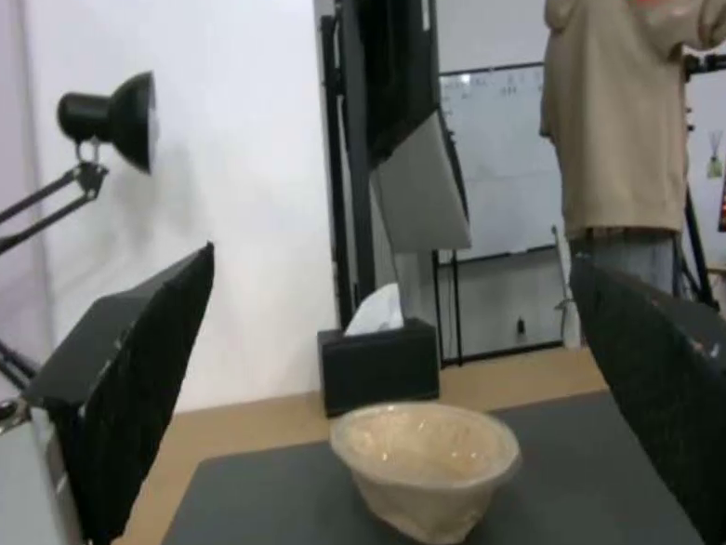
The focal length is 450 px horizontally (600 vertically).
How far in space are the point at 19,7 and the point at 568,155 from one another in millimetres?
1464

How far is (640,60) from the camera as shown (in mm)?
1285

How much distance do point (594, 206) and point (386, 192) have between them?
3.045 ft

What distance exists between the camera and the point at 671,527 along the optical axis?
1.359 ft

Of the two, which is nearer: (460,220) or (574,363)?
(574,363)

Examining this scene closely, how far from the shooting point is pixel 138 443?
0.09 meters

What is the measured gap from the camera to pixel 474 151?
2853 millimetres

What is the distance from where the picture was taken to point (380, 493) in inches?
16.42

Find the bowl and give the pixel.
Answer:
[425, 469]

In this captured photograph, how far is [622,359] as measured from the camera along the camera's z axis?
10.8cm

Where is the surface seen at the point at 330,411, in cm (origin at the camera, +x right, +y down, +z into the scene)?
(-5.4, 17.2, 74.5)

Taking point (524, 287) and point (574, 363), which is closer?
point (574, 363)

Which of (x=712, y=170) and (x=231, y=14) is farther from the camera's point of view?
(x=712, y=170)

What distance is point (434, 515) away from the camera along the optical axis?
0.40 metres

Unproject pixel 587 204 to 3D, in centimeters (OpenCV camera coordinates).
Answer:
(68.4, -15.6, 136.9)

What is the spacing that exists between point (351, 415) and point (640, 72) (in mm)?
1239

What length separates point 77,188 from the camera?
0.82 m

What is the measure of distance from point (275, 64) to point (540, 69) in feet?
8.19
